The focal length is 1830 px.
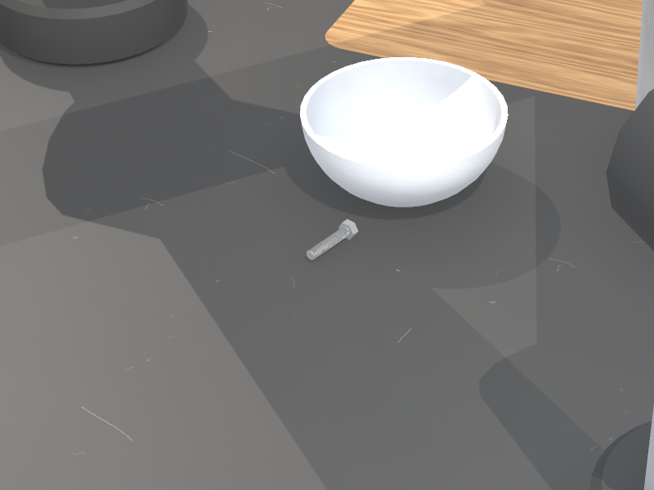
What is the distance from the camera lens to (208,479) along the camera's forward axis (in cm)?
71.7

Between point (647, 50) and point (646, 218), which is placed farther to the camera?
point (647, 50)

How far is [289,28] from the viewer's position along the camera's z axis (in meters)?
1.001

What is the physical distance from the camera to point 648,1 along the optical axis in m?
0.791

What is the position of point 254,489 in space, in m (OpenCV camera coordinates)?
(-0.028, 0.095, 0.712)

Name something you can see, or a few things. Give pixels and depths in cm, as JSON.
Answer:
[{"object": "bolt", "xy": [334, 238], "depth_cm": 83.4}]

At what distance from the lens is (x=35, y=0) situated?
95.9 cm

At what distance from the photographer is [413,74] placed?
897mm

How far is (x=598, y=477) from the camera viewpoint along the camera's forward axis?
666 millimetres

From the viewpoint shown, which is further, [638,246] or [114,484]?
[638,246]

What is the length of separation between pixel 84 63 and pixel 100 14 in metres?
0.030

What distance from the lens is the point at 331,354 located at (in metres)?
0.777

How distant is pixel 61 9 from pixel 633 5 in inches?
12.38

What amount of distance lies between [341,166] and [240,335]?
0.096 meters

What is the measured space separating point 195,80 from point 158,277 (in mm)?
170

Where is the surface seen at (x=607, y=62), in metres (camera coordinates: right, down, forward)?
(0.148, -0.096, 0.965)

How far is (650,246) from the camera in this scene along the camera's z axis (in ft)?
1.940

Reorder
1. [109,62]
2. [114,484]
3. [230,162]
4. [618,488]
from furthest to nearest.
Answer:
[109,62], [230,162], [114,484], [618,488]
